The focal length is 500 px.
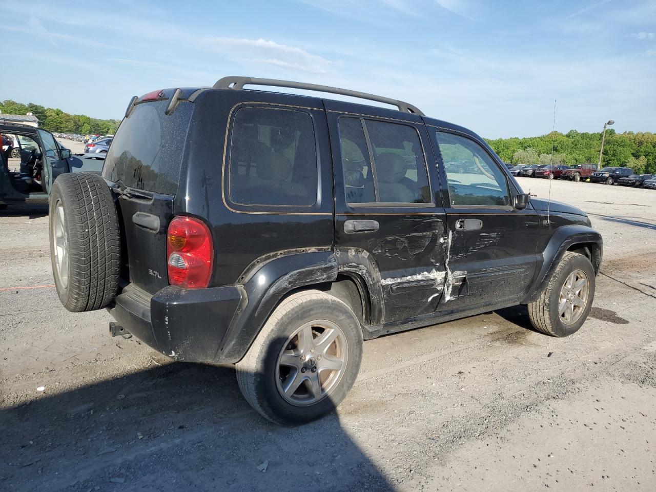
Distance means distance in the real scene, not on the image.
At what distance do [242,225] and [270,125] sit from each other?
2.15 feet

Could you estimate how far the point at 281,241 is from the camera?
2881 mm

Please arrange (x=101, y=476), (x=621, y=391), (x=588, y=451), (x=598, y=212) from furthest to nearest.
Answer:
1. (x=598, y=212)
2. (x=621, y=391)
3. (x=588, y=451)
4. (x=101, y=476)

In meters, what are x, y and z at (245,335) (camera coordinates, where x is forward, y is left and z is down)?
(2.79, 0.46, 0.50)

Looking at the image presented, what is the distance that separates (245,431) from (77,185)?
177 centimetres

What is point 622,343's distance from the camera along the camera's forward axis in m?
4.71

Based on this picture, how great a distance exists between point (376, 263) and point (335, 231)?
0.41 meters

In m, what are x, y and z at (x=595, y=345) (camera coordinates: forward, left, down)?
(4.67, -2.50, 0.93)

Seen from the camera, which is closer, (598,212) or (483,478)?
(483,478)

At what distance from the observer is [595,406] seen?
11.5 ft

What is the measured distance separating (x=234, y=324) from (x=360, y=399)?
3.88 feet

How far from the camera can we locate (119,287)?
3.17 metres

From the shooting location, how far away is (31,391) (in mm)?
3277

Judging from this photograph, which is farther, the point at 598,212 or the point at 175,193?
the point at 598,212

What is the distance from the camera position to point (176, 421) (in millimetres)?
3045

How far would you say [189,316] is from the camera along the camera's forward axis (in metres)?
2.62

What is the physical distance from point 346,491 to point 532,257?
2.76m

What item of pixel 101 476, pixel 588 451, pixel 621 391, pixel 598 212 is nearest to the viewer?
pixel 101 476

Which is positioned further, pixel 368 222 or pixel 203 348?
pixel 368 222

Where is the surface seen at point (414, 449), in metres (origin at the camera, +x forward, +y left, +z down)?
(2.90, -0.50, 1.18)

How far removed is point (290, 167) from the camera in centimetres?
301

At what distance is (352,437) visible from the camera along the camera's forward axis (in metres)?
3.00

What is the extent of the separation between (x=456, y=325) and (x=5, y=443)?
3837 mm
